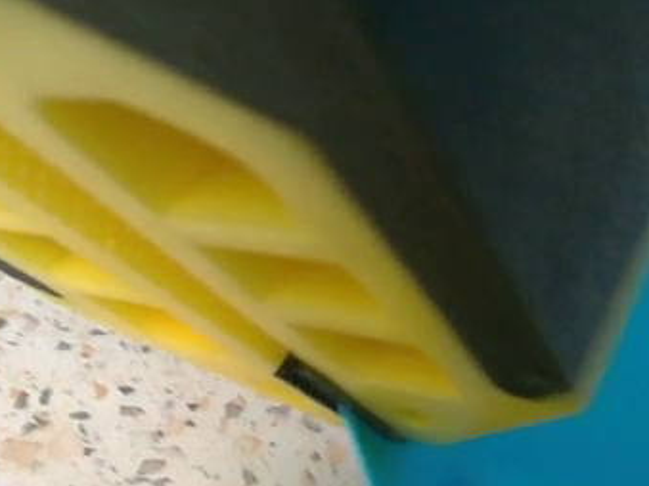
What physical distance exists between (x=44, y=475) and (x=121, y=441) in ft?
0.036

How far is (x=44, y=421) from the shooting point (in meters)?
0.116

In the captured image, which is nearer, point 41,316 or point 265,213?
point 265,213

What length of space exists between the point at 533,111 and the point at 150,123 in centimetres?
1.9

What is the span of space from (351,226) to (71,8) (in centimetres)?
1.3

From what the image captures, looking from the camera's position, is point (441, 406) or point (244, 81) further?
point (441, 406)

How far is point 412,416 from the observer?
62 mm

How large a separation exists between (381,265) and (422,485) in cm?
5.3

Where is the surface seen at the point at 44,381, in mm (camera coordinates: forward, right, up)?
(119, -41, -21)

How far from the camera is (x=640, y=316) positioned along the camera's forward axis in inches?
5.35

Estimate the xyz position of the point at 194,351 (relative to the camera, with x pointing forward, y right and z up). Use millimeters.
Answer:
(71, -12, -10)

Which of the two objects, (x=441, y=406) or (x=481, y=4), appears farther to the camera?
(x=441, y=406)

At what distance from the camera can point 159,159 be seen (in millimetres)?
40

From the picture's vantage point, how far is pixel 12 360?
0.120 meters

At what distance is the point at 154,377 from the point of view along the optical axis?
4.75 inches

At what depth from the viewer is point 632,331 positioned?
0.134 m

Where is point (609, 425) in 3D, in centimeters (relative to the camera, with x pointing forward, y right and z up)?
(12.5, 5.0, -3.2)

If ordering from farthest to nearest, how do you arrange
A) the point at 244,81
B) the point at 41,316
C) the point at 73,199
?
the point at 41,316
the point at 73,199
the point at 244,81

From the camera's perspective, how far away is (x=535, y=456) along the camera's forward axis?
0.120m

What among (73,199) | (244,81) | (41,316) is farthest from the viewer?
(41,316)

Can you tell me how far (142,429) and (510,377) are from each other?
0.086 m

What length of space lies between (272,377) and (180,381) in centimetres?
5.6

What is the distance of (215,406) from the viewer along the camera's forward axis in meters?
0.120
